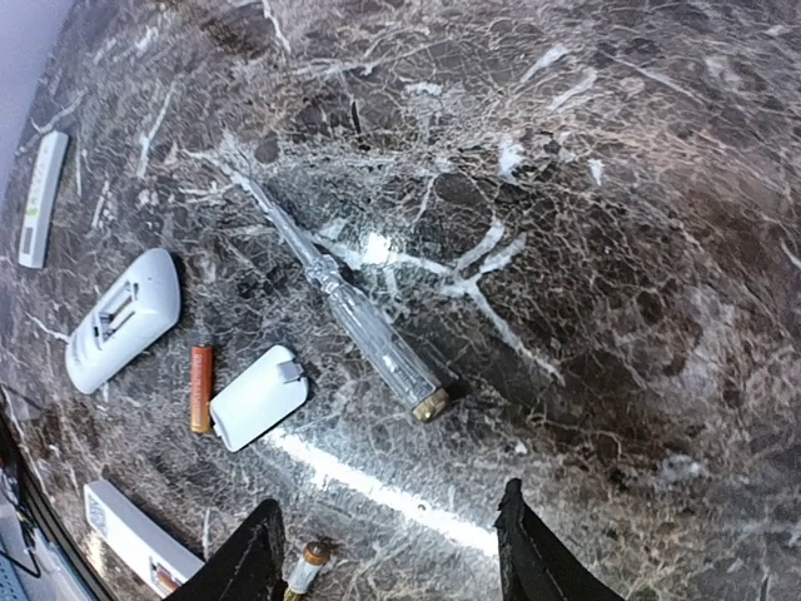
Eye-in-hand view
> If a robot misplaced the orange battery near x=202, y=353 onto the remote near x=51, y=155's location, which direction in the image fixes it, left or right?
A) right
B) left
A
> If the true camera distance of the orange battery near x=202, y=353 were mistakenly recorded as the distance of the remote, would the recorded value for the remote be too low or too high?
A) too low
B) too high
A
> The remote would vanish from the frame earliest under a pan in which direction, right or left?
A) left
B) right
B
> If the gripper pushed the orange battery near x=202, y=353 sideways away from itself, which way would the orange battery near x=202, y=353 slide, left or right, from the camera's view?
A) right
B) left
B
